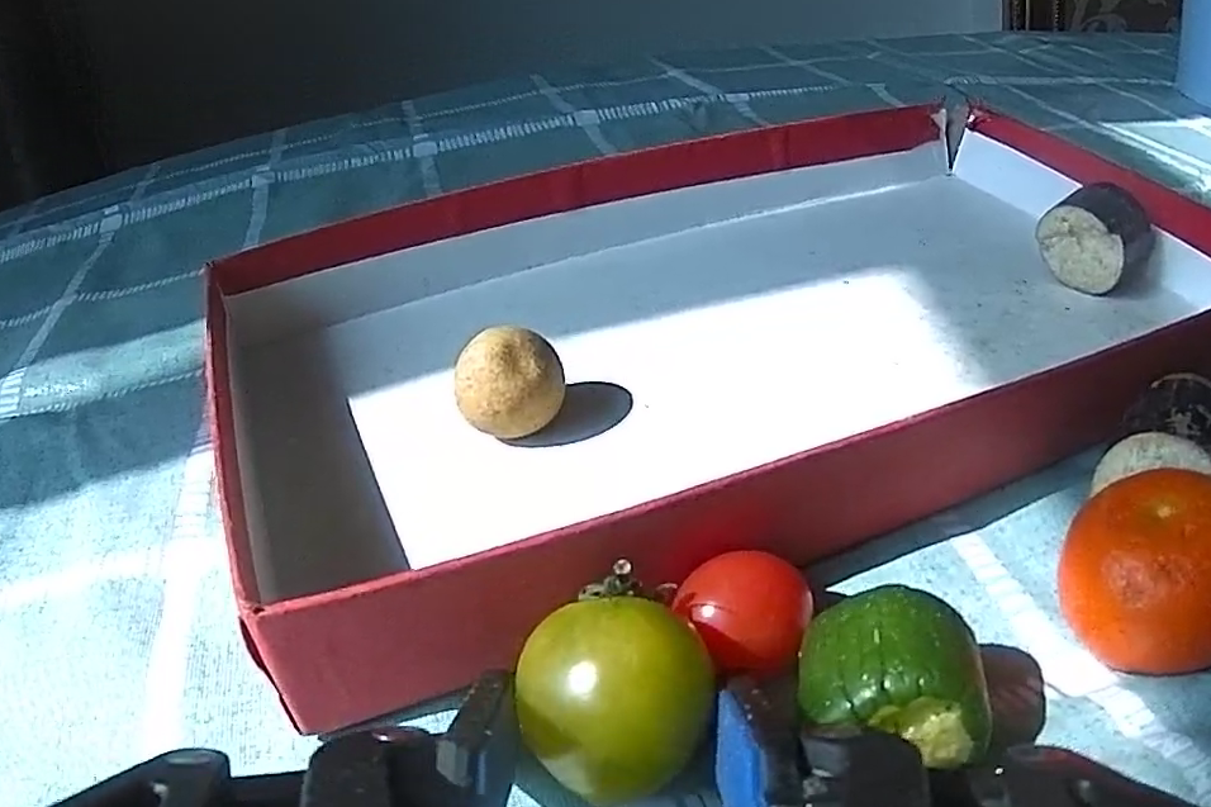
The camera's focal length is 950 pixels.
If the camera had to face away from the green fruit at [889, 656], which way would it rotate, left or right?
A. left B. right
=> A.
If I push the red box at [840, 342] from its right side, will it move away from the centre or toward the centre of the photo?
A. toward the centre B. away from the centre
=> A.
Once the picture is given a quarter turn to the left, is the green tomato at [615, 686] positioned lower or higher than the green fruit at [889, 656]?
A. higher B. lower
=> B.
